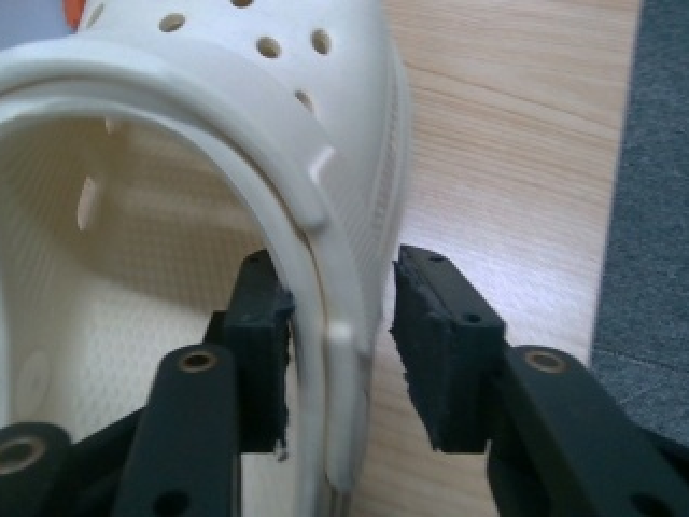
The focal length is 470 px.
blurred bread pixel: Not in this picture
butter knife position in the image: No butter knife in view
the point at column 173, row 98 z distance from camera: 72 millimeters
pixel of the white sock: White sock not found
